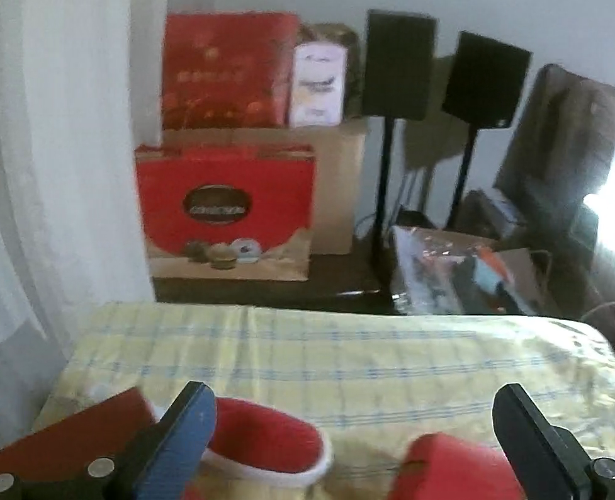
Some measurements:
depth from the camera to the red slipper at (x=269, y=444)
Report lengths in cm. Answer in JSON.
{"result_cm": 23.6}

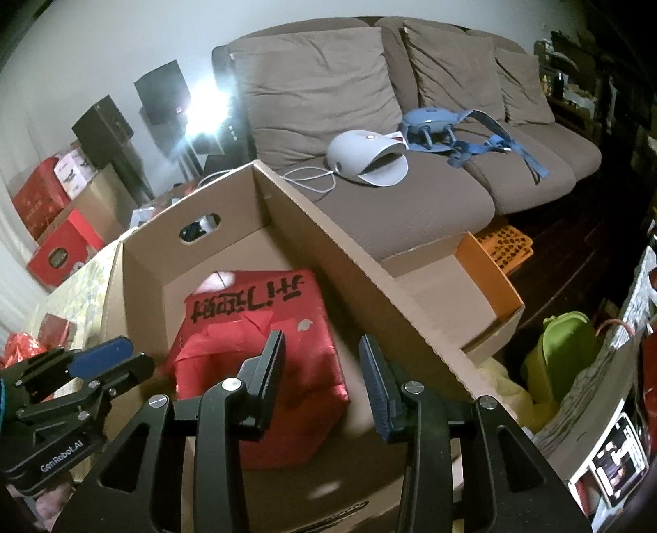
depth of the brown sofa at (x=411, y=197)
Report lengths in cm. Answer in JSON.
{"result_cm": 54.7}

